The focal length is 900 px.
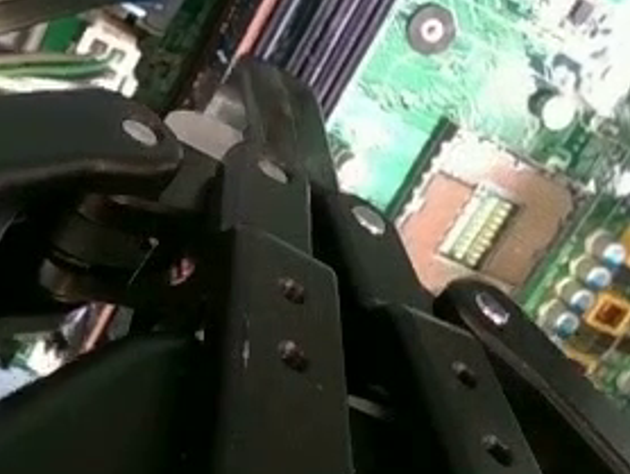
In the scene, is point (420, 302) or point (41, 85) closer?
point (420, 302)

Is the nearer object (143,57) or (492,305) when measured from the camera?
(492,305)

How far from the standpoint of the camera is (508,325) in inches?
4.72

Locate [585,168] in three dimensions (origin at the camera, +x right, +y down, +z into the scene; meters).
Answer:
(0.069, -0.018, 0.235)

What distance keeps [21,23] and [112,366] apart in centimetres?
8.4

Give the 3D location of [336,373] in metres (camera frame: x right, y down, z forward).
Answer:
(0.002, 0.012, 0.085)

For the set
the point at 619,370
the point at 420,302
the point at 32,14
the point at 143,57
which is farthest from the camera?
the point at 619,370

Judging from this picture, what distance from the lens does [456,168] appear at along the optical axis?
22.6cm

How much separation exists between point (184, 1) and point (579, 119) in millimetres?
103

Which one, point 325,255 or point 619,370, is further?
point 619,370

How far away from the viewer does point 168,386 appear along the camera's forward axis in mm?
83

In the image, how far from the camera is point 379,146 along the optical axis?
221 millimetres

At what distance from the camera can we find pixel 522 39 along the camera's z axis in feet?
0.71

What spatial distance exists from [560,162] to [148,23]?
0.372 ft

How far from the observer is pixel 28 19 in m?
0.14

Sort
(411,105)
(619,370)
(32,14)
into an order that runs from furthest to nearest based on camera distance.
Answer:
(619,370), (411,105), (32,14)

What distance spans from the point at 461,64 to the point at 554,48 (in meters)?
0.02

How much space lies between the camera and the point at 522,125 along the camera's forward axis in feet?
0.74

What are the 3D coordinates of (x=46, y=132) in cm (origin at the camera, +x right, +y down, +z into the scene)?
(-3.0, -1.2, 9.7)

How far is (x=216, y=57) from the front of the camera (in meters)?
0.18

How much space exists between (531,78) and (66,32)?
0.11 meters

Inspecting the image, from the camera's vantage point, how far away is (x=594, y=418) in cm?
10.9

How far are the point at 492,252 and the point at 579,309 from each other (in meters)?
0.03
